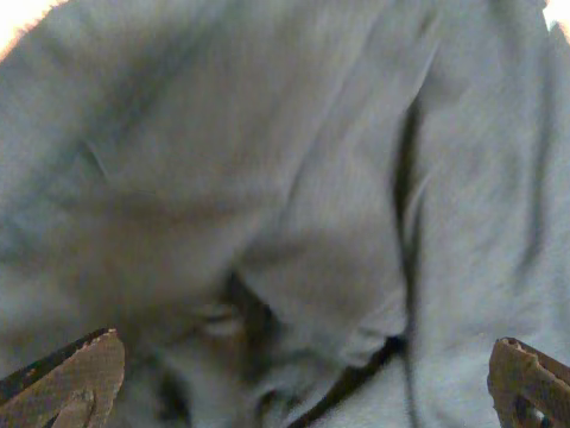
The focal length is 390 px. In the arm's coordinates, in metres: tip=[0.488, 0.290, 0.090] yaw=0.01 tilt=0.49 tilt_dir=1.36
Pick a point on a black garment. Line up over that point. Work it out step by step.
Black garment: at (268, 182)
Where the gripper would land: (285, 289)
Gap right in the picture ~ -0.008 m
Gap up in the picture ~ 0.051 m
Picture right, in the arm's axes = (cos(yaw), sin(yaw)) = (cos(0.01), sin(0.01)) = (1.000, 0.010)
Picture up, in the arm's axes = (-sin(yaw), cos(yaw)) = (-0.010, 1.000)
Move = gap right * picture right + gap up * picture up = -0.008 * (1.000, 0.010) + 0.051 * (-0.010, 1.000) = (-0.009, 0.051) m
Target = tip + move = (0.488, 0.290) + (-0.009, 0.051) = (0.479, 0.341) m
Length of the move = sqrt((-0.009)**2 + 0.051**2) = 0.052 m
Already lined up (within 0.02 m)? 0.052 >= 0.02, so no
